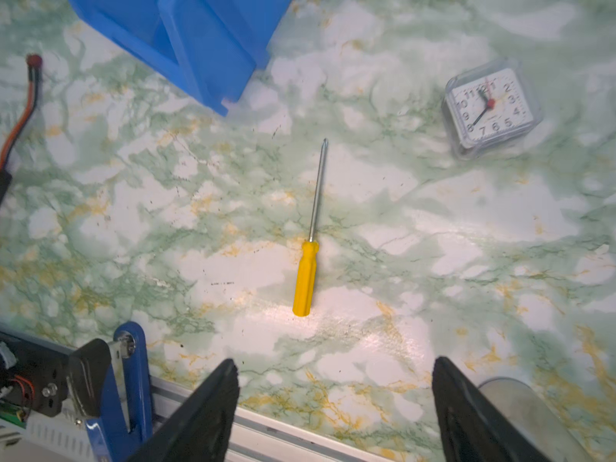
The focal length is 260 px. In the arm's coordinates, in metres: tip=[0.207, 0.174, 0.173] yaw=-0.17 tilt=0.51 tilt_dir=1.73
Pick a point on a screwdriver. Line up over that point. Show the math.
Screwdriver: pixel (307, 266)
Going straight down, the gripper lands at: (354, 281)
Offset right in the picture ≈ -0.045 m
Offset up in the picture ≈ 0.015 m
Picture right, in the arm's axes = (cos(yaw), sin(yaw)) = (cos(-0.17), sin(-0.17)) = (0.986, -0.169)
Picture up, in the arm's axes = (-sin(yaw), cos(yaw)) = (0.169, 0.986)
Move = offset right × picture right + offset up × picture up = -0.045 × (0.986, -0.169) + 0.015 × (0.169, 0.986) = (-0.042, 0.022) m
Goal = tip + move = (0.207, 0.174) + (-0.042, 0.022) = (0.165, 0.196) m
Length of the move = √((-0.042)² + 0.022²) = 0.047 m
Lined up before moving (within 0.02 m)? 0.047 ≥ 0.02, so no
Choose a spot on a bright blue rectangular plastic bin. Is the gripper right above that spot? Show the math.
Bright blue rectangular plastic bin: pixel (201, 41)
Going straight down, the gripper lands at: (354, 281)
Offset right in the picture ≈ -0.108 m
Offset up in the picture ≈ 0.179 m
Picture right, in the arm's axes = (cos(yaw), sin(yaw)) = (cos(-0.17), sin(-0.17)) = (0.986, -0.169)
Picture up, in the arm's axes = (-sin(yaw), cos(yaw)) = (0.169, 0.986)
Move = offset right × picture right + offset up × picture up = -0.108 × (0.986, -0.169) + 0.179 × (0.169, 0.986) = (-0.076, 0.195) m
Goal = tip + move = (0.207, 0.174) + (-0.076, 0.195) = (0.131, 0.369) m
Length of the move = √((-0.076)² + 0.195²) = 0.209 m
Lined up (within 0.02 m)? 0.209 ≥ 0.02, so no
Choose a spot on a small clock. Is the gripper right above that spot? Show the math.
Small clock: pixel (491, 109)
Going straight down, the gripper lands at: (354, 281)
Offset right in the picture ≈ 0.113 m
Offset up in the picture ≈ 0.140 m
Picture right, in the arm's axes = (cos(yaw), sin(yaw)) = (cos(-0.17), sin(-0.17)) = (0.986, -0.169)
Picture up, in the arm's axes = (-sin(yaw), cos(yaw)) = (0.169, 0.986)
Move = offset right × picture right + offset up × picture up = 0.113 × (0.986, -0.169) + 0.140 × (0.169, 0.986) = (0.135, 0.119) m
Goal = tip + move = (0.207, 0.174) + (0.135, 0.119) = (0.342, 0.293) m
Length of the move = √(0.135² + 0.119²) = 0.180 m
Lined up (within 0.02 m)? 0.180 ≥ 0.02, so no
